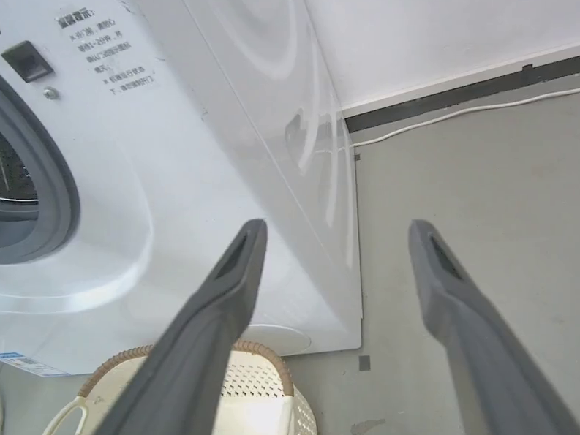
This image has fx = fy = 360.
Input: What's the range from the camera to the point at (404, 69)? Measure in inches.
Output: 27.8in.
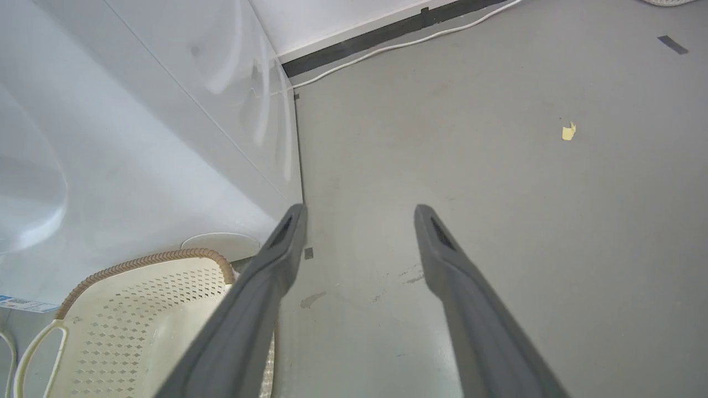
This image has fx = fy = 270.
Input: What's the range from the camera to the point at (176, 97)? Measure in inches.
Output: 9.5in.
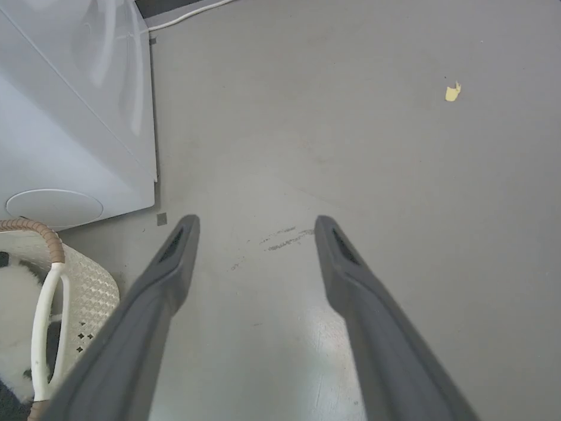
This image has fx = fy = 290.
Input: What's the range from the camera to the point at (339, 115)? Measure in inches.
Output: 19.4in.
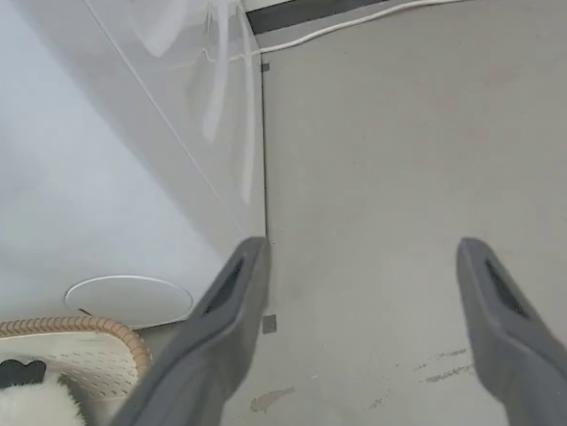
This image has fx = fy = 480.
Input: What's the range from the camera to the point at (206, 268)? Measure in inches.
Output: 16.9in.
